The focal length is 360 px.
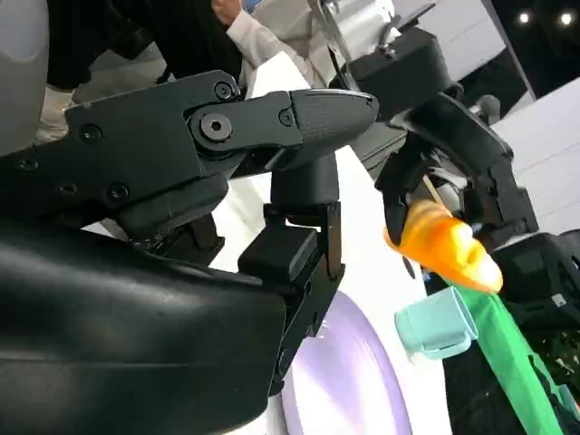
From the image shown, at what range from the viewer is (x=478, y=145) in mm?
259

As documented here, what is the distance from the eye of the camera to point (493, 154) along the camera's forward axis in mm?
261

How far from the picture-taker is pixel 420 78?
23.5cm

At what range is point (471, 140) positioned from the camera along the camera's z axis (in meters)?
0.259

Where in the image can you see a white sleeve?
[263, 35]

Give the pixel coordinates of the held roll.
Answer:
[441, 243]

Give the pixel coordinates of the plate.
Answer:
[349,381]

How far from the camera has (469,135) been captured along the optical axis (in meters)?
0.259
